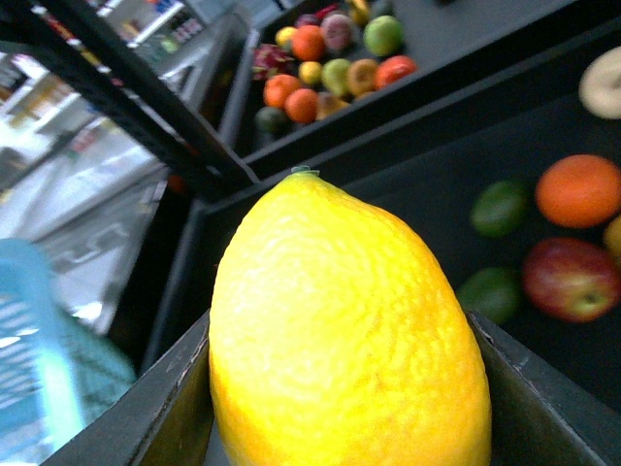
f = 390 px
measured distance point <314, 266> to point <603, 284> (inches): 15.1
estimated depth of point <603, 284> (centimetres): 34.7
